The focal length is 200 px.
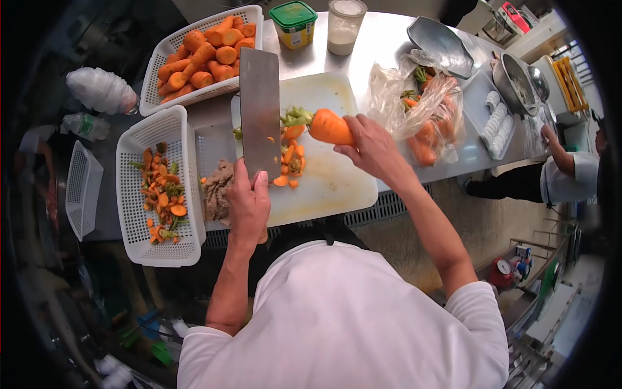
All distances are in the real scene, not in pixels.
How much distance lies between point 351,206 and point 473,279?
342 mm

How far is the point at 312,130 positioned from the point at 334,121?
4.3cm

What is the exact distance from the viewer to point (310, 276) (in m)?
0.313

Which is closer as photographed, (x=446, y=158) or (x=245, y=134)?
(x=245, y=134)

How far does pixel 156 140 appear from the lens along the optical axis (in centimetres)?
53.1

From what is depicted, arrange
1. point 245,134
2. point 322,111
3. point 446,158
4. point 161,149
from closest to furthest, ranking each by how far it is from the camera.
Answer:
1. point 245,134
2. point 322,111
3. point 446,158
4. point 161,149

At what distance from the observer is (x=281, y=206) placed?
1.624 feet

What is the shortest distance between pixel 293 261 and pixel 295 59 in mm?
601

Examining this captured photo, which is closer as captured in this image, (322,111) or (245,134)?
(245,134)

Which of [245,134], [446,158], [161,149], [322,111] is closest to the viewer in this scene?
[245,134]

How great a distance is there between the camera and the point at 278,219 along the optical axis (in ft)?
1.621

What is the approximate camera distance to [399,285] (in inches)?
11.41

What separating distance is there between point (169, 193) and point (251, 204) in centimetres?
38.5

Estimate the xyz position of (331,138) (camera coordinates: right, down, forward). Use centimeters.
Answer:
(3.6, -9.8, 34.0)

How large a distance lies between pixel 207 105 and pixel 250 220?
485mm

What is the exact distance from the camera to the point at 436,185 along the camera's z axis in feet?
4.683

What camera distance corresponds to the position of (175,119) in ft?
1.508

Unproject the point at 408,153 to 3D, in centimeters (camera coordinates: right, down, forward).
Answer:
(27.7, -11.4, 51.0)

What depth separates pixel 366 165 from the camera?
1.050 ft

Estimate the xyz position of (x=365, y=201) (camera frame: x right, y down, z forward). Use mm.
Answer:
(139, 19, 497)

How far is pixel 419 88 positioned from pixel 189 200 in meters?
0.768

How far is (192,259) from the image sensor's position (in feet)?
1.390
